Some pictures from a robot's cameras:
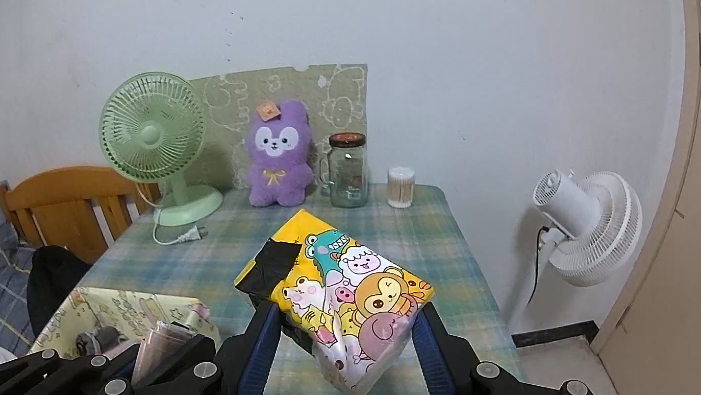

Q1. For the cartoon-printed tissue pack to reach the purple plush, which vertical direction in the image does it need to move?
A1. Up.

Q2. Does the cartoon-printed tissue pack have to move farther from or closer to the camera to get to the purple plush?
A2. Farther.

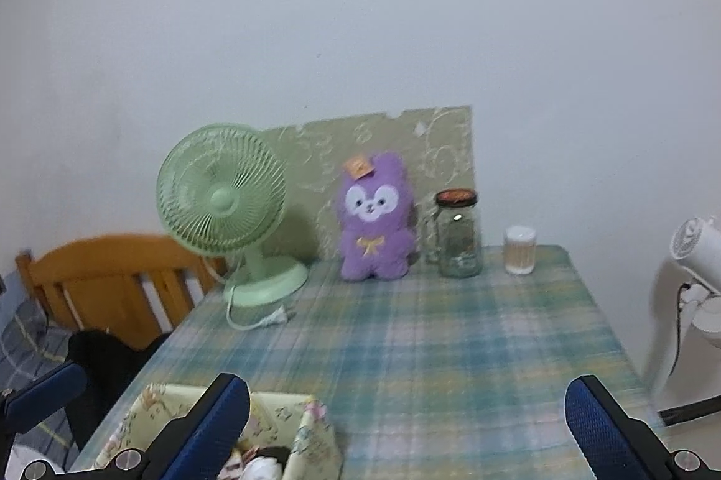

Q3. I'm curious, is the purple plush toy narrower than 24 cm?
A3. Yes.

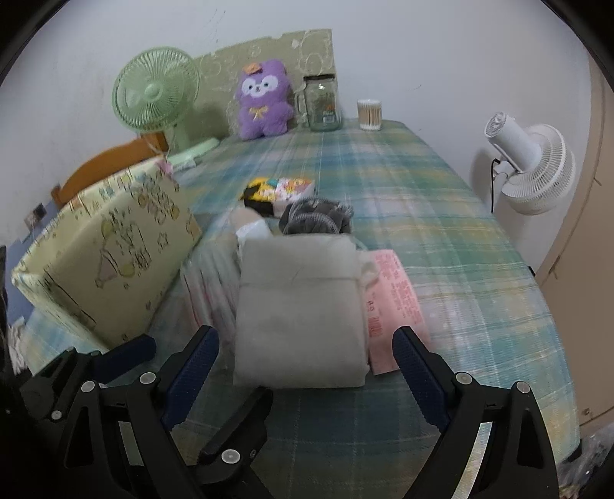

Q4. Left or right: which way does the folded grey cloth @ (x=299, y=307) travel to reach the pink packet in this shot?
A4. Right.

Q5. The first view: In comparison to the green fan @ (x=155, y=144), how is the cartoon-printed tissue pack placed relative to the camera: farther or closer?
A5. Closer.

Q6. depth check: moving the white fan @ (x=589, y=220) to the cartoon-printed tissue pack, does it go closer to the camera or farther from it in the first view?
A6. Closer.

